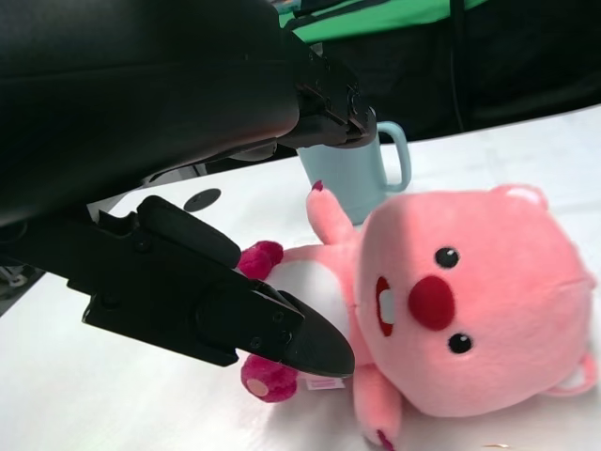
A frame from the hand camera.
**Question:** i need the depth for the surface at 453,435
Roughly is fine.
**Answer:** about 8in

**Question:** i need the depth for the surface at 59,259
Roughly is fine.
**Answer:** about 3in

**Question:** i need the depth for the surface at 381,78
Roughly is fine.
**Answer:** about 29in

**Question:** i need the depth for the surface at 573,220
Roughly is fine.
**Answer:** about 11in

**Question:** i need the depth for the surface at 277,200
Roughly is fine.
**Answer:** about 19in

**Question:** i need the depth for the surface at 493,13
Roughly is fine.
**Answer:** about 24in

